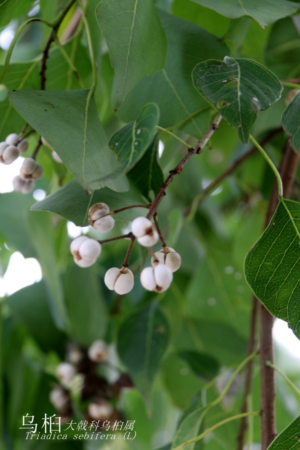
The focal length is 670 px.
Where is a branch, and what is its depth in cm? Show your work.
Position in the image: (182, 164)
Edge pixels: (146, 216), (221, 115)
Span in the image = √((221 - 146)² + (216 - 115)²) = 126 px
Physical span ≈ 4.6 cm
Distance = focal length · physical span / span in the image = 670 · 4.6 / 126 = 24.5 cm
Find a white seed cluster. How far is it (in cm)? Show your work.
Position in the image: (124, 274)
Edge pixels: (79, 236), (170, 284)
Span in the image = √((170 - 79)² + (284 - 236)²) = 103 px
Physical span ≈ 3.8 cm
Distance = focal length · physical span / span in the image = 670 · 3.8 / 103 = 24.7 cm
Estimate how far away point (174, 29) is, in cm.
31.9
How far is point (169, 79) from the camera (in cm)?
31.6
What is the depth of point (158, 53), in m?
0.28
